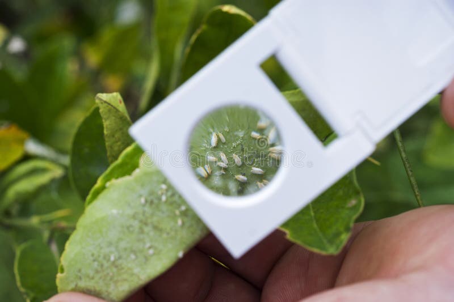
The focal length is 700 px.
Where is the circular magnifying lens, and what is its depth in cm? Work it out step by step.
Position in the image: (235, 151)
Endpoints: (189, 157), (281, 144)
Apparent size = √((281 - 189)² + (157 - 144)²) = 93 px
Real size ≈ 2.5 cm
Depth = focal length · real size / apparent size = 700 · 2.5 / 93 = 18.8 cm
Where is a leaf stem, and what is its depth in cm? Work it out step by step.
Position in the image: (408, 166)
Endpoints: (395, 129), (421, 207)
Apparent size = √((421 - 395)² + (207 - 129)²) = 82 px
Real size ≈ 2.2 cm
Depth = focal length · real size / apparent size = 700 · 2.2 / 82 = 18.8 cm
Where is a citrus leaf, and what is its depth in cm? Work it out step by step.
Position in the image: (136, 233)
Endpoints: (60, 291), (179, 196)
Apparent size = √((179 - 60)² + (291 - 196)²) = 152 px
Real size ≈ 3.9 cm
Depth = focal length · real size / apparent size = 700 · 3.9 / 152 = 18.0 cm
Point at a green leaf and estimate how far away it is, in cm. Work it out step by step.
Position in the image: (331, 204)
Endpoints: (300, 90), (331, 254)
Apparent size = √((331 - 300)² + (254 - 90)²) = 167 px
Real size ≈ 4.3 cm
Depth = focal length · real size / apparent size = 700 · 4.3 / 167 = 18.0 cm
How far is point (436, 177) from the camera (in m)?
0.283
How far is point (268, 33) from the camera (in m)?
0.174
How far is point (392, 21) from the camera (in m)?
0.177
